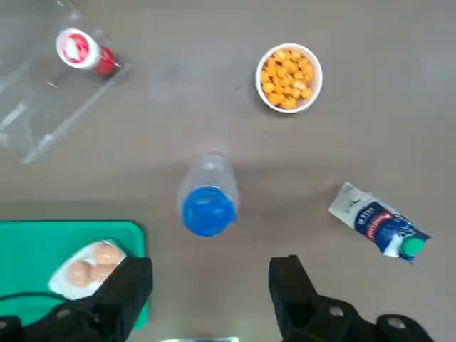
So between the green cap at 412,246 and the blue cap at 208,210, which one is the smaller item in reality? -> The green cap
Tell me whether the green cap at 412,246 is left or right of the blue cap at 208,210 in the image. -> Right
